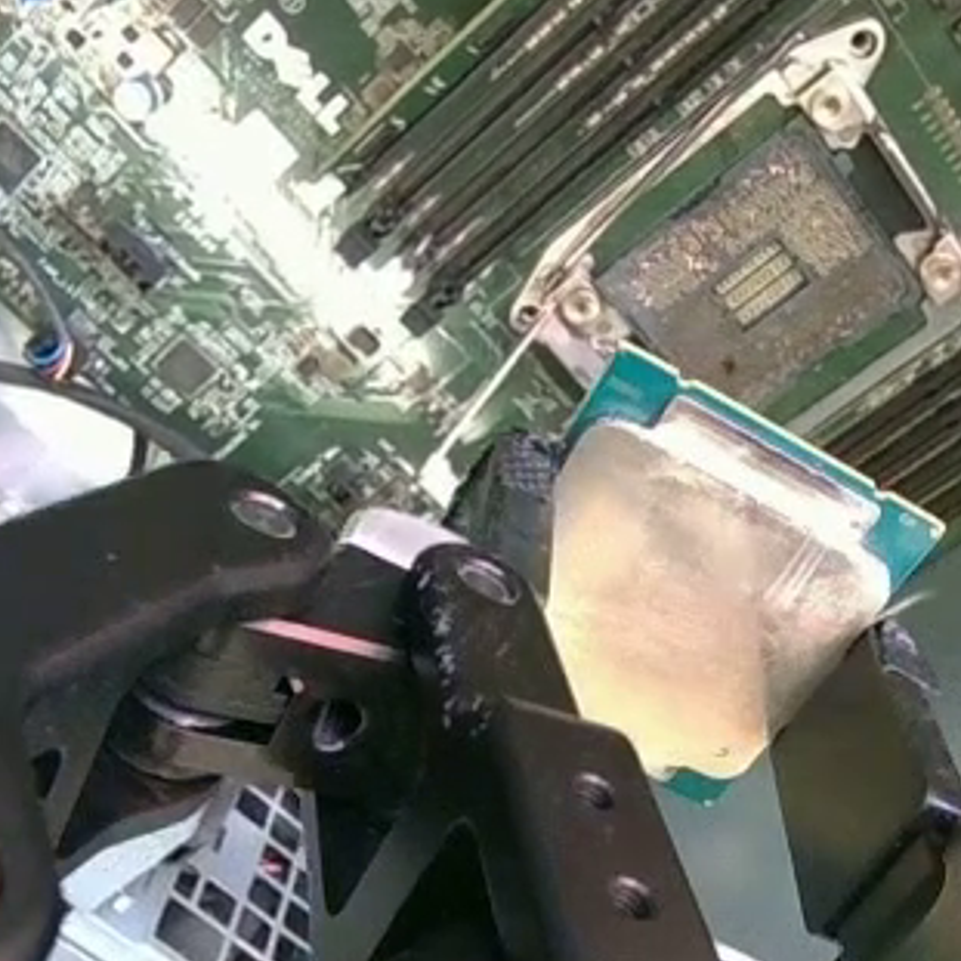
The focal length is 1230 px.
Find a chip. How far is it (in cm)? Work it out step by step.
Pixel: (777, 270)
Edges: (699, 199), (819, 360)
Size in pixels = √((819 − 699)² + (360 − 199)²) = 201 px
Real size ≈ 4.7 cm
Depth = focal length × real size / size in pixels = 1230 × 4.7 / 201 = 28.8 cm
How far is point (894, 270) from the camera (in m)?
0.282
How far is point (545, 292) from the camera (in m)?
0.288
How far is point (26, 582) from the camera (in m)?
0.082
